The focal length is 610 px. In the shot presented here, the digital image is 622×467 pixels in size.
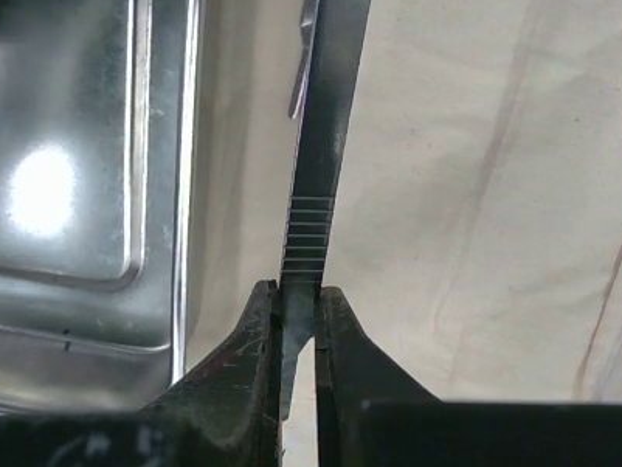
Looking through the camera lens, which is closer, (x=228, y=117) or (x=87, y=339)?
(x=228, y=117)

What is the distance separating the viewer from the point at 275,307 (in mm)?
125

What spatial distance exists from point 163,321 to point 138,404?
3.4cm

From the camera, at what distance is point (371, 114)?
203 mm

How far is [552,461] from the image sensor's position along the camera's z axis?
3.3 centimetres

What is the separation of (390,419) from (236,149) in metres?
0.185

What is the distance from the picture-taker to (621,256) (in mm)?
207

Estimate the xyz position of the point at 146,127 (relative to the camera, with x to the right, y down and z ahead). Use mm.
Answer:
(-58, -37, 215)

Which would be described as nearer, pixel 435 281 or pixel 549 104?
pixel 549 104

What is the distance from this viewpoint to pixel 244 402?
3.12 inches

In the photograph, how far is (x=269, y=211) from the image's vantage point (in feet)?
0.721

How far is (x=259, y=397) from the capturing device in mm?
82

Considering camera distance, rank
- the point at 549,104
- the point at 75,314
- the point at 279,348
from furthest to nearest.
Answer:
the point at 75,314 > the point at 549,104 > the point at 279,348

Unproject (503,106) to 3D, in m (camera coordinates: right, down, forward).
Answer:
(0.063, -0.042, 0.197)

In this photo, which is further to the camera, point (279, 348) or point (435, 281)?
point (435, 281)

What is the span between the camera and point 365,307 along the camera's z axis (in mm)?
227

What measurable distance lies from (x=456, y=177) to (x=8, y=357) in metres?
0.183

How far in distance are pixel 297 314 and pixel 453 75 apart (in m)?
0.111

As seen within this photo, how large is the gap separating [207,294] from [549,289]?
0.126m

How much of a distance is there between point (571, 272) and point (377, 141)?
0.271ft

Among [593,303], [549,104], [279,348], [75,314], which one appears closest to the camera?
[279,348]

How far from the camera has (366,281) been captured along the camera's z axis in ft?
0.732

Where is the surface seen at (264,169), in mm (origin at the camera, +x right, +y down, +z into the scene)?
(-16, -23, 214)
